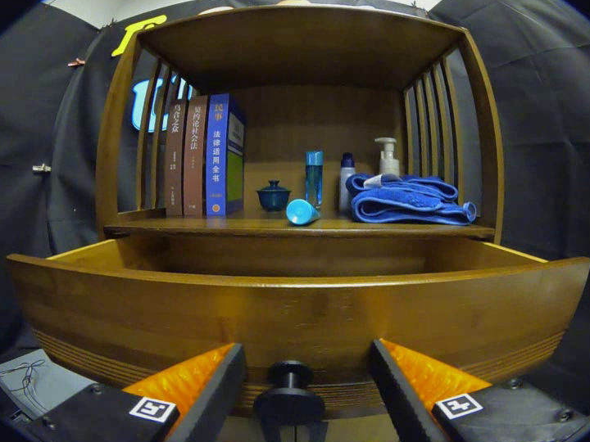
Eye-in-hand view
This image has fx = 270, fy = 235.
The point at <184, 399> is at a depth of 76 millimeters.
The drawer at pixel <301, 311> is at a depth of 133 millimeters.
The small cup at pixel <274, 196> is at a depth of 540 millimeters.
The pump bottle at pixel <387, 155> is at a depth of 545 millimeters.
The folded towel at pixel <408, 200> is at a depth of 340 millimeters.
The countertop at pixel <301, 230> is at a depth of 297 millimeters.
Comparing the point at <310, 78> and the dark round knob at pixel <289, 398>, the more distant object is the point at <310, 78>.
